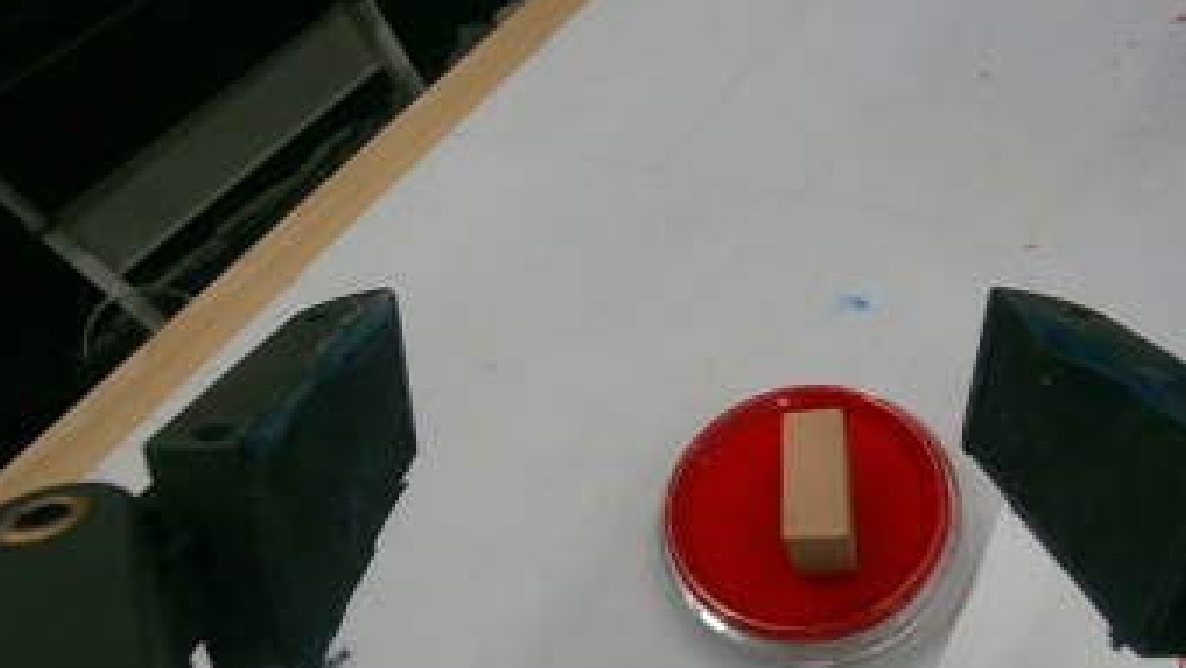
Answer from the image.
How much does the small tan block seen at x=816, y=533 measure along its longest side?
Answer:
Around 40 millimetres long.
